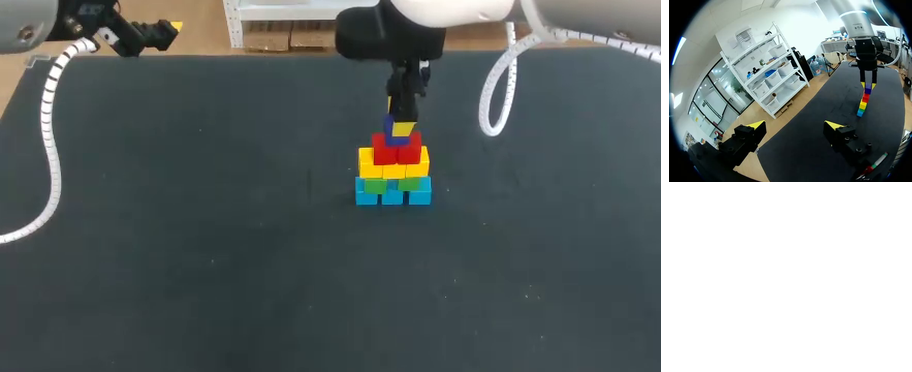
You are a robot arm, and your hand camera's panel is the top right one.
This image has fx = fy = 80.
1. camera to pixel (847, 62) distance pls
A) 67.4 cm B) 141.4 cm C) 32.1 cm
A
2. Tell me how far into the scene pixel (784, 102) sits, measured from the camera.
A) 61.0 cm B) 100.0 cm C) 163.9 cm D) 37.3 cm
C
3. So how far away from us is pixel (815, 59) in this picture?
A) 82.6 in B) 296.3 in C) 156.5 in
A
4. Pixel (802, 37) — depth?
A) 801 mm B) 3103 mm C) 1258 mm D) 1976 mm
D
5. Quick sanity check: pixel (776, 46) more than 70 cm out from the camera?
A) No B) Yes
B
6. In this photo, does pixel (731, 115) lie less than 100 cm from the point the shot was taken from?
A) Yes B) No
B
